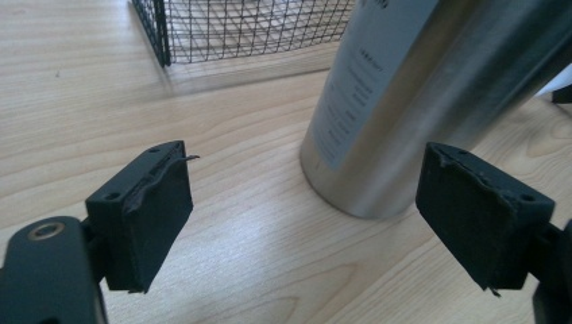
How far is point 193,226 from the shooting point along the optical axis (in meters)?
0.163

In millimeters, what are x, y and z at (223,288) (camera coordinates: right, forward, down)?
(-32, 147, 63)

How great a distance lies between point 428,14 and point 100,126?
195 millimetres

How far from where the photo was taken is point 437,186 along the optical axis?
92mm

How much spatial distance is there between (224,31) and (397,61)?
214 mm

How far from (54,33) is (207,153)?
0.569 feet

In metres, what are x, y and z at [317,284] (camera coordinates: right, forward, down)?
(0.017, 0.157, 0.066)

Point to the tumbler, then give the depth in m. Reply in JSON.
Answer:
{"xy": [410, 101], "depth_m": 0.121}

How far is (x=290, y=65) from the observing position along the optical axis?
0.273m

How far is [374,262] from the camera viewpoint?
0.562ft

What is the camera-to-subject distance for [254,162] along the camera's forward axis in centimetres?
19.8

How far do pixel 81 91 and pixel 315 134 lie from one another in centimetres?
16.8

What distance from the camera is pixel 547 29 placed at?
92mm

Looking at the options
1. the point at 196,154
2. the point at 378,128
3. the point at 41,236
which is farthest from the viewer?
the point at 196,154

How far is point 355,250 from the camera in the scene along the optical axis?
0.174 meters

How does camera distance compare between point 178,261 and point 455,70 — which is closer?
point 455,70

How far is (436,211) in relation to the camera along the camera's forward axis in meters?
0.093
